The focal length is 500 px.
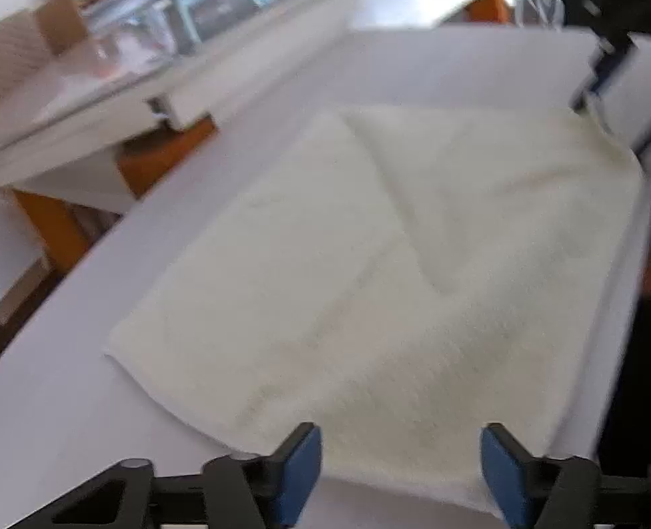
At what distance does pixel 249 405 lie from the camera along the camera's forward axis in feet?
0.74

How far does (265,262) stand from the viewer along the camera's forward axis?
11.71 inches

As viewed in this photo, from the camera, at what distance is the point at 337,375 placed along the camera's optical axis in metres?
0.22

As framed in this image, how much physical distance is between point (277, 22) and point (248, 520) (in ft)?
1.68

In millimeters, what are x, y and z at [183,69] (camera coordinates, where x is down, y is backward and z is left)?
(-175, -413, 131)

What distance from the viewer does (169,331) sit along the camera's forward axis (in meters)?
0.28

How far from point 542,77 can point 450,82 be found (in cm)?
8.0

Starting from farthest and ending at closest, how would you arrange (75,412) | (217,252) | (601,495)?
(217,252)
(75,412)
(601,495)

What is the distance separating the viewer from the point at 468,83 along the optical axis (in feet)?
1.30

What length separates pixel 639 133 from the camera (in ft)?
0.94

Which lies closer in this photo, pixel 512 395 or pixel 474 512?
pixel 474 512

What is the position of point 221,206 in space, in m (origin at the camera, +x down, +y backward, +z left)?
(-0.044, -0.370, 0.079)

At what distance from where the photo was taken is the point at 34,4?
1.40 meters

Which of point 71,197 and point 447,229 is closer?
point 447,229

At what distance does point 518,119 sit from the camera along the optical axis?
1.088ft

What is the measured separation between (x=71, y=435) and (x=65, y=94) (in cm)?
41.1

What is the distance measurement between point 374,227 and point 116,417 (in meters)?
0.18

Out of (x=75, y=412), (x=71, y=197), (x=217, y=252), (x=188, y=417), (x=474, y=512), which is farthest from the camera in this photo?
(x=71, y=197)

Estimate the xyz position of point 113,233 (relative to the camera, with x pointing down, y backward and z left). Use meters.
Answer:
(-0.029, -0.402, 0.182)

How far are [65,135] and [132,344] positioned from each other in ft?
0.87

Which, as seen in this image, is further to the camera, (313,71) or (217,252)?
(313,71)

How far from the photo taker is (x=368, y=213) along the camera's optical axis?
300 millimetres

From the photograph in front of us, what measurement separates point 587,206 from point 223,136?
341 millimetres
